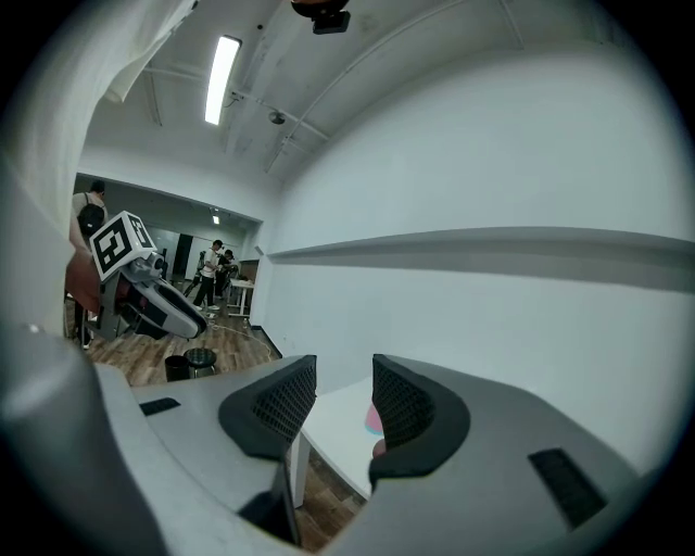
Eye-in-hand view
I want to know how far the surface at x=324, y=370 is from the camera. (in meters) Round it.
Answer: 1.36
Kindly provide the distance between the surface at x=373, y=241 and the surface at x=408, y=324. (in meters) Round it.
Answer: 0.57
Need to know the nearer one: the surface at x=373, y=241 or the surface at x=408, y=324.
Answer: surface at x=408, y=324
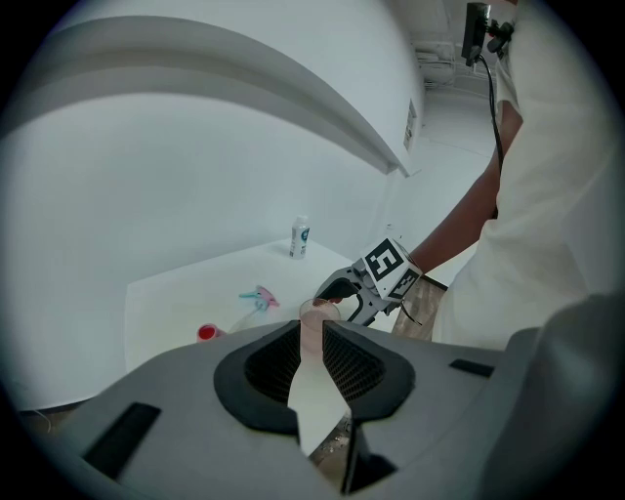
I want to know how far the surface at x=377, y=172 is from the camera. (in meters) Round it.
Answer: 1.35
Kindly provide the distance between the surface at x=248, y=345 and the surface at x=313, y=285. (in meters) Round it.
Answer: 0.41
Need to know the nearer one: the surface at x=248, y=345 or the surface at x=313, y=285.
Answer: surface at x=248, y=345
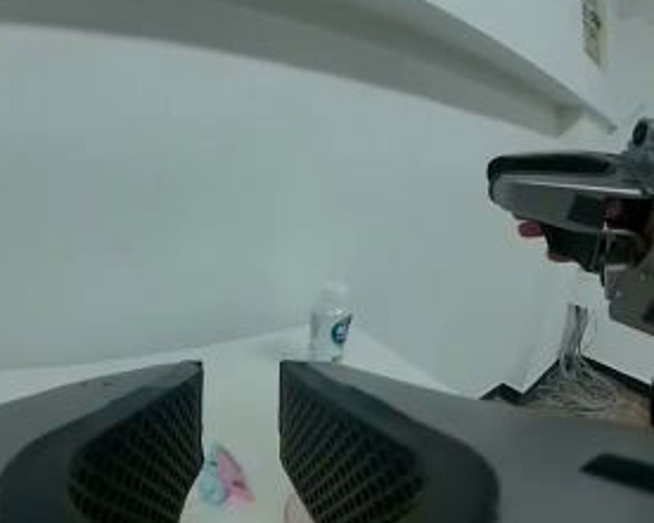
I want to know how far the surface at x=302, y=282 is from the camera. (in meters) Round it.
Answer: 0.82
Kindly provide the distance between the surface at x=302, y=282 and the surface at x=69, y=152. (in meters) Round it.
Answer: 0.55
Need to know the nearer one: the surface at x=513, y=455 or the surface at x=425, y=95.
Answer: surface at x=513, y=455
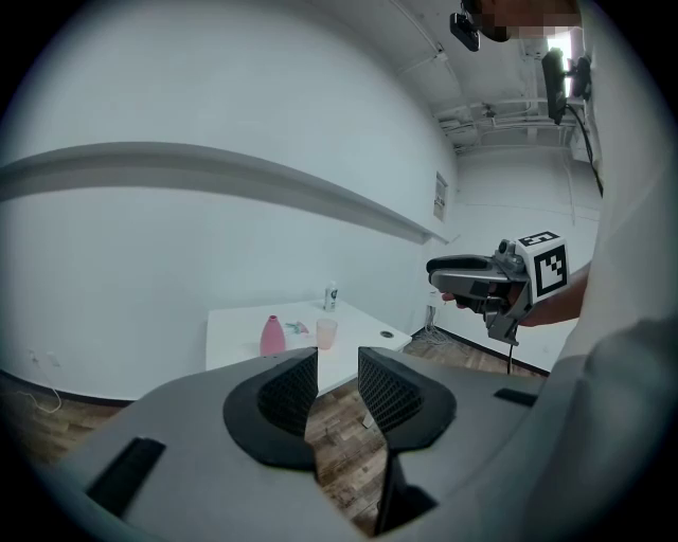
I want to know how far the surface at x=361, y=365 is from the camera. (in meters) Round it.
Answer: 0.10
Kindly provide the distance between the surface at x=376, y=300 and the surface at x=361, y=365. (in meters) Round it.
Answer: 1.49
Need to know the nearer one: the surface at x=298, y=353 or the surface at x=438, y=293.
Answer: surface at x=298, y=353
